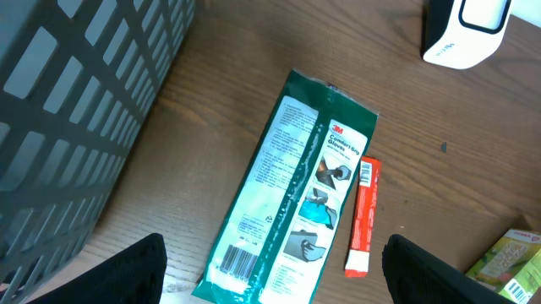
### Keeping the orange packet where it is, which way must the small carton located at <505, 270> be moved to reach it, right or left?
Left.

### To get to the small carton located at <505, 270>, does the orange packet need to travel up or down in the frame?
Down.

